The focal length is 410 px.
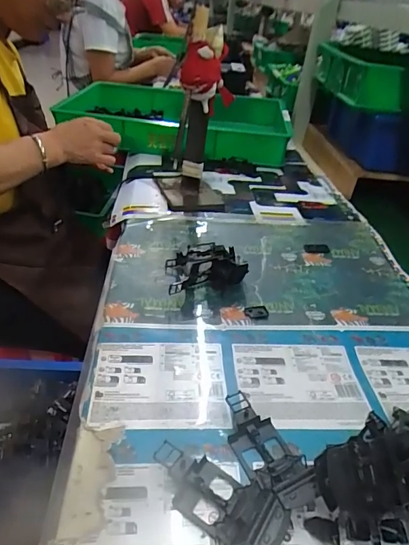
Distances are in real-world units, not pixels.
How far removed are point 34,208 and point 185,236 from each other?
31.3 cm

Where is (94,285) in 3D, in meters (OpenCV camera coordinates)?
(-0.226, 0.027, 0.847)

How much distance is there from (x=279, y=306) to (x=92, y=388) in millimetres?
263

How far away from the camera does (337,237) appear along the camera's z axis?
2.342 feet

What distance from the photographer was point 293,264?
2.086 ft

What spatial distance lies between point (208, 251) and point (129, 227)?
0.592ft

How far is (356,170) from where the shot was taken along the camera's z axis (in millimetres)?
866

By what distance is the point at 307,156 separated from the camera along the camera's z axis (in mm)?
1157

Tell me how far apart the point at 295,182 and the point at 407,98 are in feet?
0.875

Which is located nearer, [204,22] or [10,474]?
[10,474]

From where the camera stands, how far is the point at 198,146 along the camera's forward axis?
34.91 inches

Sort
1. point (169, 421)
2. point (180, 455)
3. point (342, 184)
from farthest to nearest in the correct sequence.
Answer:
point (342, 184)
point (169, 421)
point (180, 455)

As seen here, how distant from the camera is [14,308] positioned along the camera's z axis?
2.492 feet

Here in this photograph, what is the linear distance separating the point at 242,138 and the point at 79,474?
0.815 m

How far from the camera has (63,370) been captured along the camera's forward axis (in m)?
0.620

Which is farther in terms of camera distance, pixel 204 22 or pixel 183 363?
pixel 204 22

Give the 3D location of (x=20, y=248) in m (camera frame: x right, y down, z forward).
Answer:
(-0.343, -0.045, 0.765)

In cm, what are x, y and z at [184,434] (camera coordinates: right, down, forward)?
(-1.8, 14.7, 37.5)

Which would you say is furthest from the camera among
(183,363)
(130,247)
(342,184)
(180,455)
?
(342,184)

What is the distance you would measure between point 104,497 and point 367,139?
814 mm

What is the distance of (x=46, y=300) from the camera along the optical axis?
29.86 inches

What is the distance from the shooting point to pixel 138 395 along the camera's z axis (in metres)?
0.410

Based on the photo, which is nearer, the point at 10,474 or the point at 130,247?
the point at 10,474
